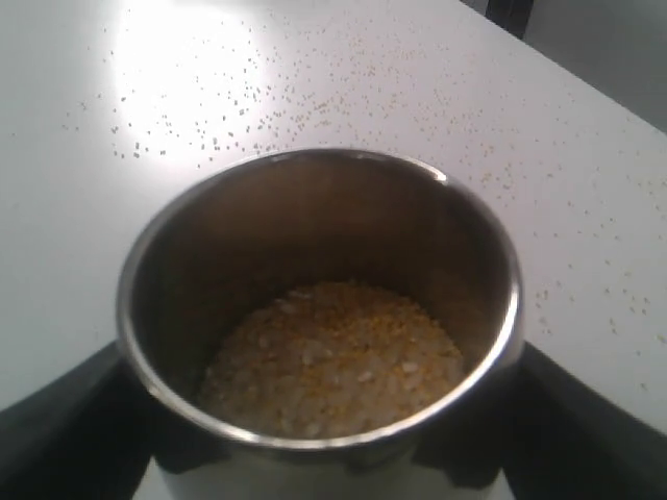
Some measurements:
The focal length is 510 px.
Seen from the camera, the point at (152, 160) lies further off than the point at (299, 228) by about seven inches.
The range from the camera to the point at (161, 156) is twelve inches.
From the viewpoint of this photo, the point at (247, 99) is fourteen inches away.
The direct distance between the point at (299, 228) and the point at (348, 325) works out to one inch.
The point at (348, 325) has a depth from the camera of five inches.
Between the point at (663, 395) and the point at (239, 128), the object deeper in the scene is the point at (239, 128).
